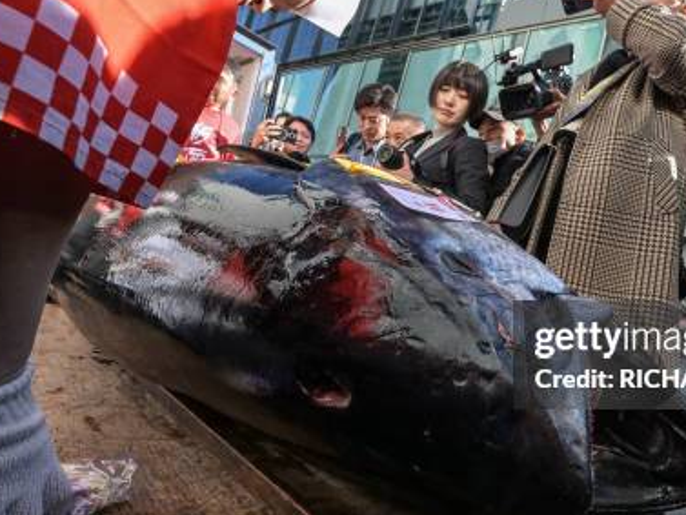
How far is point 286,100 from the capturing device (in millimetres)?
17772

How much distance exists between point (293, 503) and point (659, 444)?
70 centimetres

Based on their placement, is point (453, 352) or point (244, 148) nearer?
point (453, 352)

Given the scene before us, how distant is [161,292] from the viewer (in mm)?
1261

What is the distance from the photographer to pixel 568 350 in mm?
909

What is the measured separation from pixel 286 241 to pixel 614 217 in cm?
151

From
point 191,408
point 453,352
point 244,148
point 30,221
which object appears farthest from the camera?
point 244,148

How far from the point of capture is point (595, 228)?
213 centimetres

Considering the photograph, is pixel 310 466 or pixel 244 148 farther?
pixel 244 148

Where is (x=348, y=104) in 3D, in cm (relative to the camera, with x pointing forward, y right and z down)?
(1489, 17, -389)

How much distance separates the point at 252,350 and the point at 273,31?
31308 millimetres

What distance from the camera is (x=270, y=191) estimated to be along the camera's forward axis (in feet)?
4.12

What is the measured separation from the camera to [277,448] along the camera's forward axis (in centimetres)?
114

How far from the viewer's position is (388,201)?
3.66ft

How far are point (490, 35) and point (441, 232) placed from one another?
11291 mm

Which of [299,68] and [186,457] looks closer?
[186,457]

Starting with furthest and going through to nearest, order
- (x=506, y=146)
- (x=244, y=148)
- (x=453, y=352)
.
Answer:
(x=506, y=146) → (x=244, y=148) → (x=453, y=352)

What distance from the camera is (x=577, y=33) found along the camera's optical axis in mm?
9193

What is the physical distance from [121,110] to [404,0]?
75.5 feet

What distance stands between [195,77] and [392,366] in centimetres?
48

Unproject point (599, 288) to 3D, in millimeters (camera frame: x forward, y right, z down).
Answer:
(2083, 944, 114)

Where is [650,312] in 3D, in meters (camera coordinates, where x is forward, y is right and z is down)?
(2.02, 1.11, 0.20)

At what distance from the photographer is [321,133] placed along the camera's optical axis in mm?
15020
